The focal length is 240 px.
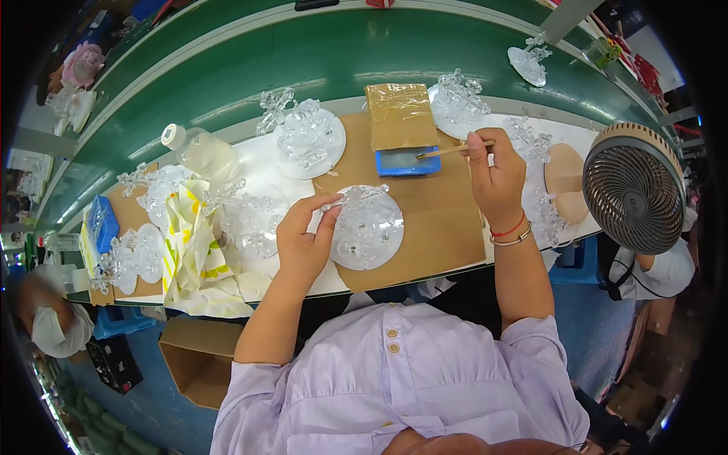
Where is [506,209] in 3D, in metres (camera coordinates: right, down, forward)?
(0.163, -0.031, 0.219)

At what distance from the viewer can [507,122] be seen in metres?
0.32

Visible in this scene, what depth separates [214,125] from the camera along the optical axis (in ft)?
1.25

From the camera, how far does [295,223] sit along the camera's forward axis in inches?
10.08

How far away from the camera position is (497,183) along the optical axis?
7.93 inches

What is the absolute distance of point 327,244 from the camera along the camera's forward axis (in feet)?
0.92

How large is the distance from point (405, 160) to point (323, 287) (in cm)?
23.8

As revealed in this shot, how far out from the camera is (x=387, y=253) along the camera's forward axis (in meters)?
0.36

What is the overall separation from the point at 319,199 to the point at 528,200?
35.9cm

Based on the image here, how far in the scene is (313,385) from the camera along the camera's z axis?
0.21m

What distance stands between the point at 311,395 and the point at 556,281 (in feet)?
4.79

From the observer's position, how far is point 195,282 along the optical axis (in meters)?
0.29

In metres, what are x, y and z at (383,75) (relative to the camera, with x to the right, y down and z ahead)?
(0.047, -0.316, 0.378)

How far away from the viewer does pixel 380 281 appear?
14.70 inches

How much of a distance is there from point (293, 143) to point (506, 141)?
1.034 feet

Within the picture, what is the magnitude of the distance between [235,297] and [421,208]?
352mm

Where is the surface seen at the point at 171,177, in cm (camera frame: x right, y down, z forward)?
(-38.2, -12.3, 35.3)

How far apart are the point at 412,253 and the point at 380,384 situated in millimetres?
213
